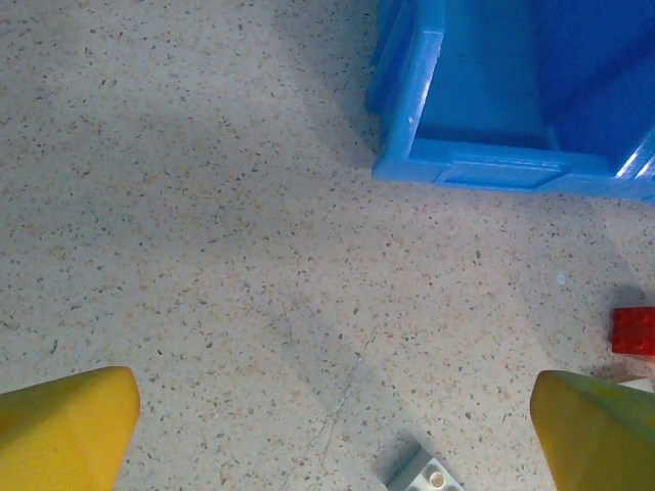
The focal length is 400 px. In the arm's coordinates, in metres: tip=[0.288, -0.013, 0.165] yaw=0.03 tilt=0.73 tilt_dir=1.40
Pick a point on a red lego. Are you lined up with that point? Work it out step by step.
Red lego: at (632, 335)
Where the gripper would land, going straight down: (290, 361)
Gap right in the picture ≈ 0.224 m
Gap up in the picture ≈ 0.015 m
Picture right, in the arm's axes = (cos(yaw), sin(yaw)) = (cos(0.03), sin(0.03)) = (1.000, 0.030)
Picture up, in the arm's axes = (-sin(yaw), cos(yaw)) = (-0.030, 1.000)
Move = gap right * picture right + gap up * picture up = 0.224 * (1.000, 0.030) + 0.015 * (-0.030, 1.000) = (0.224, 0.022) m
Goal = tip + move = (0.288, -0.013) + (0.224, 0.022) = (0.512, 0.009) m
Length of the move = sqrt(0.224^2 + 0.022^2) = 0.225 m
Lined up (within 0.02 m)? 0.225 >= 0.02, so no
